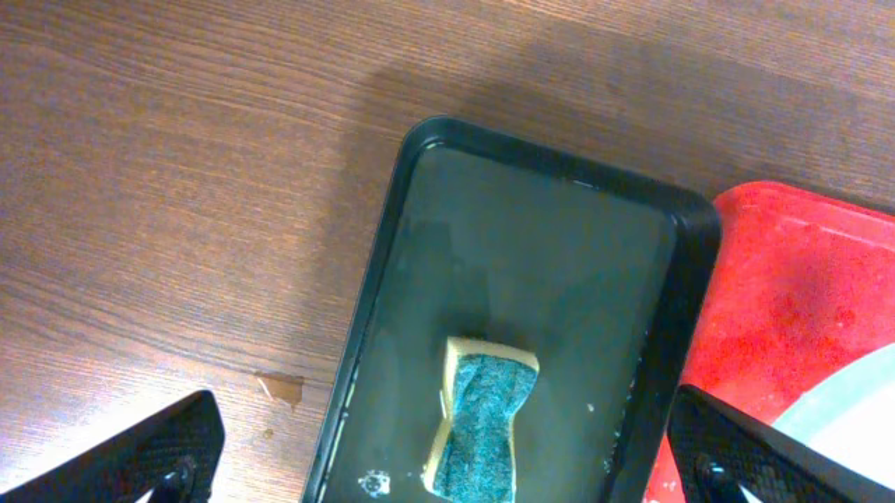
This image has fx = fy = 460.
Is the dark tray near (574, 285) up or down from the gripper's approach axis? down
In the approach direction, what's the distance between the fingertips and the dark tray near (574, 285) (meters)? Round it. 0.18 m
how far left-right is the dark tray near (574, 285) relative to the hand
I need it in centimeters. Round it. right 8 cm
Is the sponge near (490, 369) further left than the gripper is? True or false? false
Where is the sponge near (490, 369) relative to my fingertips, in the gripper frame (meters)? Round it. right 0.02 m, down 0.11 m, forward 0.14 m
